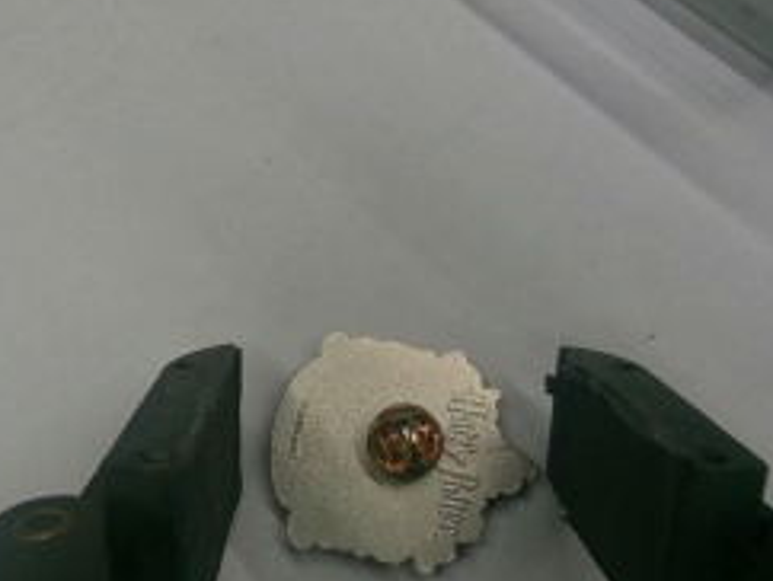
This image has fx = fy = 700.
Question: Before I do anything, I need to know how wide the small metal pin badge at pixel (x=394, y=451) is. Measure in centimeters. Digits only.
Answer: 4.1

Question: camera to the small metal pin badge at pixel (x=394, y=451) distance pls
Measure in centimeters. Digits only.
Answer: 10.5

